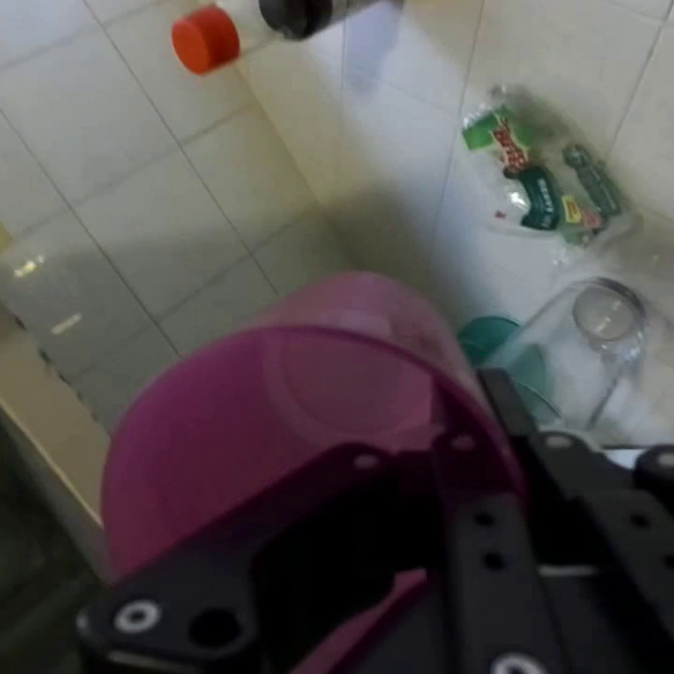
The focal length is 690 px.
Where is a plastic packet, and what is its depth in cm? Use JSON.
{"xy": [547, 181], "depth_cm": 44.5}
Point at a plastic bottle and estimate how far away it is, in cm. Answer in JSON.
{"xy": [213, 50], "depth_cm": 36.8}
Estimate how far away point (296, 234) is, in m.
0.66
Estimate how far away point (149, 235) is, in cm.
58.6
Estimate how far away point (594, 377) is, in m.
0.55
